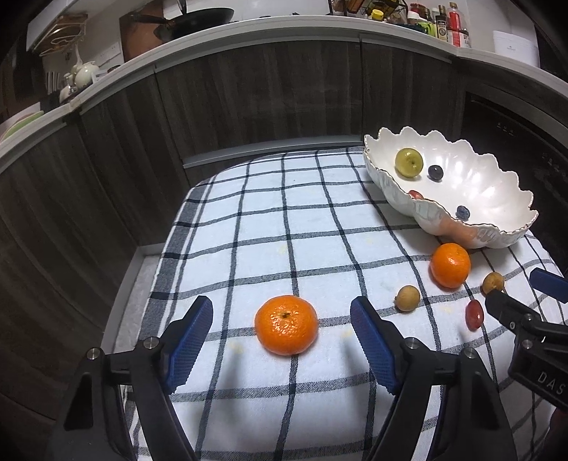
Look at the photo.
Tell me the distance between the camera and the spot at pixel x=109, y=204. I need it in inches. Tell me briefly.
=> Roughly 27.1 in.
Tell me which of the spot at pixel x=394, y=175 and the spot at pixel x=457, y=298 sits nearer to the lens. Tell me briefly.
=> The spot at pixel x=457, y=298 is nearer the lens.
For the spot at pixel x=352, y=351 and the spot at pixel x=189, y=218, whose distance to the camera is larger? Tell me briefly.
=> My answer is the spot at pixel x=189, y=218.
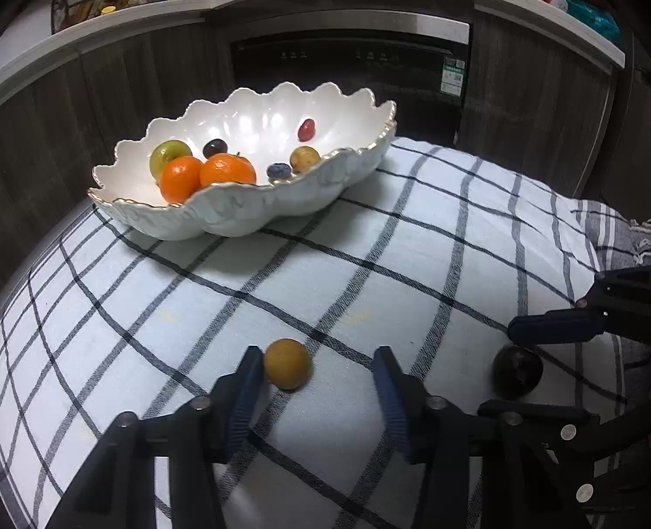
Tell me the distance between the camera and the spot at pixel x=499, y=377. I need it in inches. Tell me briefly.
=> Roughly 4.0 in.
Tell me which of the spot at pixel x=196, y=292 and the spot at pixel x=431, y=361 sits nearer to the lens. Tell me briefly.
=> The spot at pixel x=431, y=361 is nearer the lens.
For the spot at pixel x=128, y=382 and the spot at pixel x=270, y=501, whose distance to the camera is larger? Tell me briefly.
=> My answer is the spot at pixel x=128, y=382.
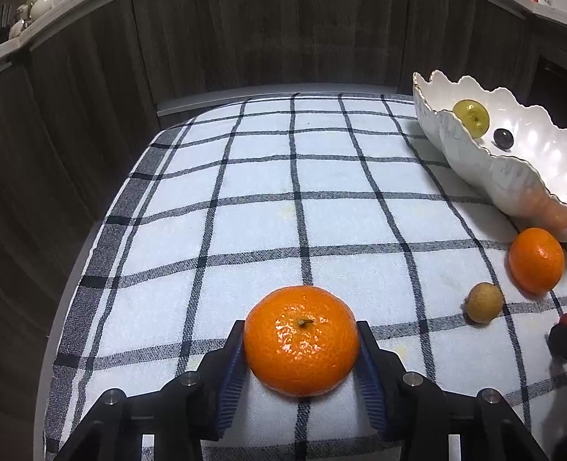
Tell me the distance between the camera and the spot at pixel x=492, y=186. I need it in inches. Tell me briefly.
=> Roughly 6.0 in.
Tell me which of the spot at pixel x=332, y=27 and the spot at pixel x=195, y=281 sits nearer to the lens. Tell me briefly.
=> The spot at pixel x=195, y=281 is nearer the lens.
For the spot at pixel x=259, y=434 and the spot at pixel x=398, y=253, whose distance to the camera is larger? Tell me briefly.
=> My answer is the spot at pixel x=398, y=253.
